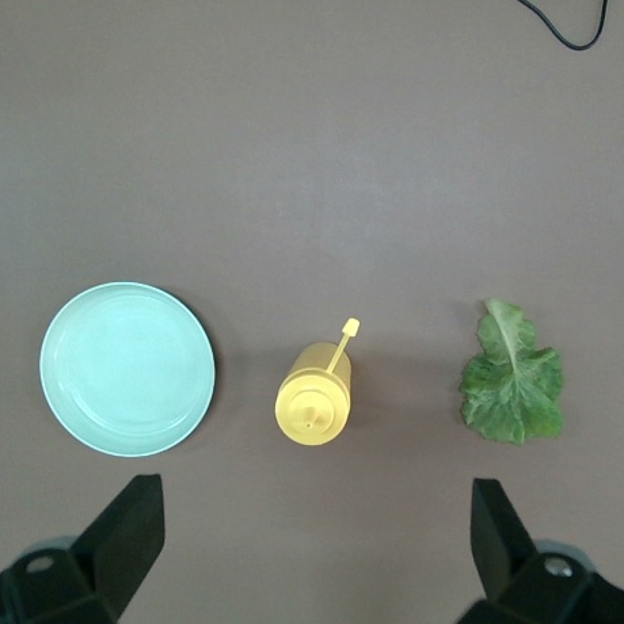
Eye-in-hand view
In the horizontal range covered by the yellow squeeze bottle at pixel (314, 400) and the lettuce leaf, is the lettuce leaf at the right or left end?
A: right
B: left
=> A
Would choosing the yellow squeeze bottle at pixel (314, 400) be an error if the request was for whichever of the yellow squeeze bottle at pixel (314, 400) and the lettuce leaf is further left in the image?
A: yes
B: no
=> B
